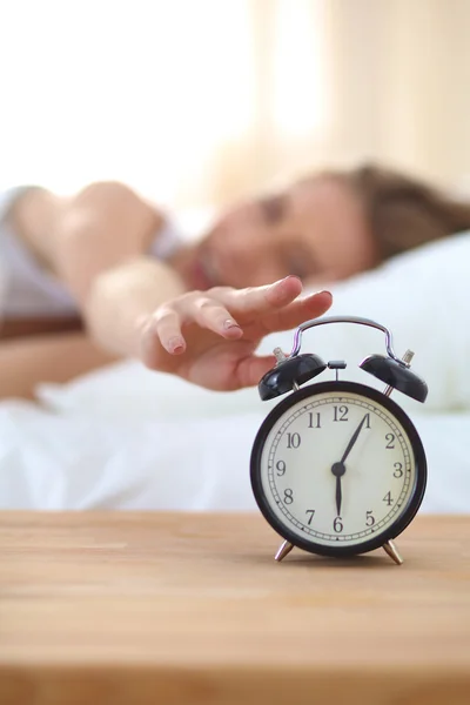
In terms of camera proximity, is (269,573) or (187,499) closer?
(269,573)

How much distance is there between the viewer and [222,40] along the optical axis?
3.43 metres

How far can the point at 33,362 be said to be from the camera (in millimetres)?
1753

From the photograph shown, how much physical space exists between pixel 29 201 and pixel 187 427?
1.06 meters

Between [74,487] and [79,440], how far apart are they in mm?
123

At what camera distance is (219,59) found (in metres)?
3.44

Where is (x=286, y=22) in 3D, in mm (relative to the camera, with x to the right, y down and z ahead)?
(205, -1319, 3441)

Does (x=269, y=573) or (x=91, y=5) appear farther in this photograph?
(x=91, y=5)

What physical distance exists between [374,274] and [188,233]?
28.4 inches

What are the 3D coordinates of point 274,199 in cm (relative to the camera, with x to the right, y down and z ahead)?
(8, -33, 185)

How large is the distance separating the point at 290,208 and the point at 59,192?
1.73m

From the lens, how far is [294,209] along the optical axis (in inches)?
70.7

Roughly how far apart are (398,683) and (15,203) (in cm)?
177

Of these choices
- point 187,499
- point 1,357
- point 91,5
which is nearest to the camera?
point 187,499

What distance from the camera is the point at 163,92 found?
11.2 feet

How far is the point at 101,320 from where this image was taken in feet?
4.23

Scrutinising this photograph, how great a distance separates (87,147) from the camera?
132 inches

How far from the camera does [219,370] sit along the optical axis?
0.82 metres

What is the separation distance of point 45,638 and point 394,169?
1.69 m

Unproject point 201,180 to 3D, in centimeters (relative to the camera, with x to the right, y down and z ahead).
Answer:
(-14, -70, 348)

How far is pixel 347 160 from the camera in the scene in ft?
11.0

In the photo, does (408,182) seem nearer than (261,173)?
Yes

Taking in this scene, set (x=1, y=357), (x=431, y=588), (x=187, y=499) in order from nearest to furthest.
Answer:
1. (x=431, y=588)
2. (x=187, y=499)
3. (x=1, y=357)
